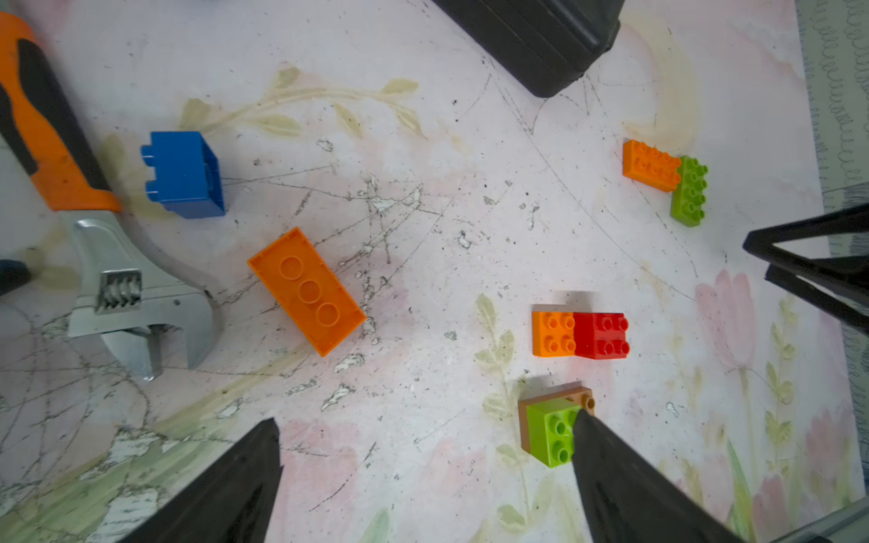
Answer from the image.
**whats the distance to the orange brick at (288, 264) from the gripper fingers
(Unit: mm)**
About 119 mm.

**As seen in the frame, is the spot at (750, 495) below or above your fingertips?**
Below.

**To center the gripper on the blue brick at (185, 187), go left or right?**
Left.

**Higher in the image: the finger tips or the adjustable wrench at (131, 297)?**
The adjustable wrench at (131, 297).

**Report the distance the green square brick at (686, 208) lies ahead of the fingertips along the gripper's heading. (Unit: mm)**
About 228 mm.

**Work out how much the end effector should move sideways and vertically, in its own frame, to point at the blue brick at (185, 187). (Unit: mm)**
111 mm to the left and 54 mm up.

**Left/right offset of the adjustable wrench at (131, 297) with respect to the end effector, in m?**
0.141 m to the left.

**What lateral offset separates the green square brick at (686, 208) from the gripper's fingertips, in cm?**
25.5 cm to the right.

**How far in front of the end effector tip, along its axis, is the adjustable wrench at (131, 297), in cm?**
About 6.1 cm.

